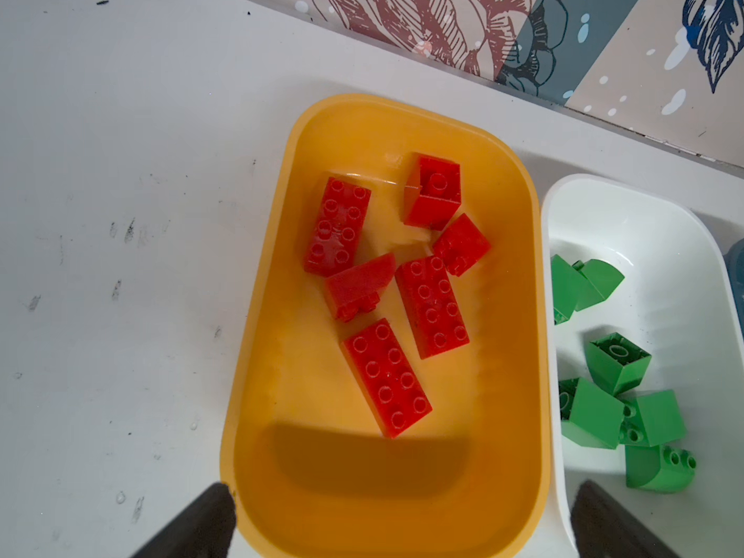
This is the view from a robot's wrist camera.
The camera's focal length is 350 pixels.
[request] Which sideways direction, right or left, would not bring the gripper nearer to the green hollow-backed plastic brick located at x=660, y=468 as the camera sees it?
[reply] left
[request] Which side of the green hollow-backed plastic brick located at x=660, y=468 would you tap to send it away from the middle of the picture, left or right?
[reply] left
